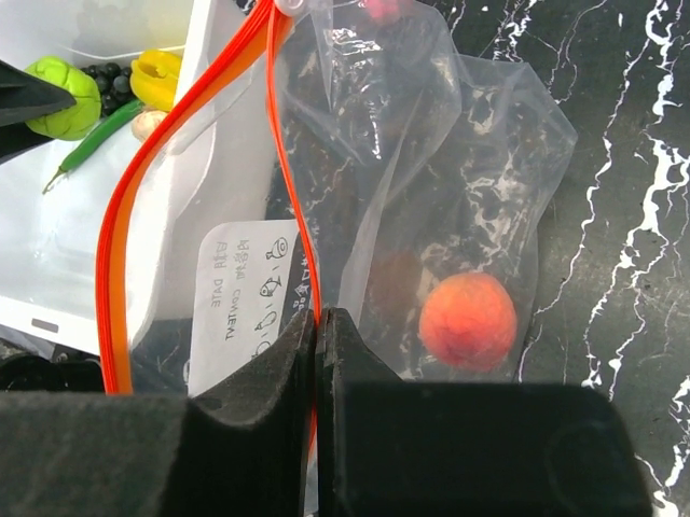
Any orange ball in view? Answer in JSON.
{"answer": true}

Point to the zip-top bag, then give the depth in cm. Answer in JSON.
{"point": [427, 150], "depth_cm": 37.1}

